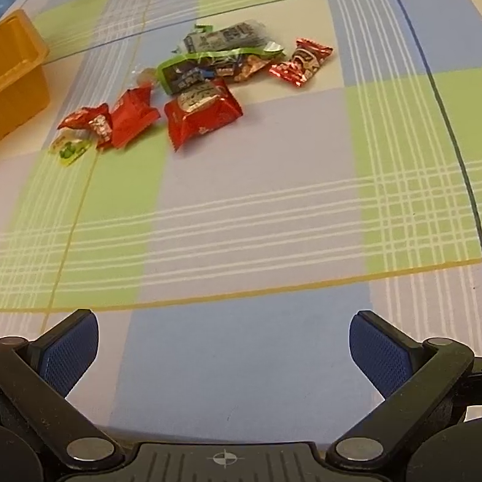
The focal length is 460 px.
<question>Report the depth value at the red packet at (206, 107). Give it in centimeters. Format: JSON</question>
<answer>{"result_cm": 35.5}</answer>
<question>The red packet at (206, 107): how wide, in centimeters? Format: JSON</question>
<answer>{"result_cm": 3.8}</answer>
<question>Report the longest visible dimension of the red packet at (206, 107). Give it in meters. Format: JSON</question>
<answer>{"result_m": 0.057}</answer>
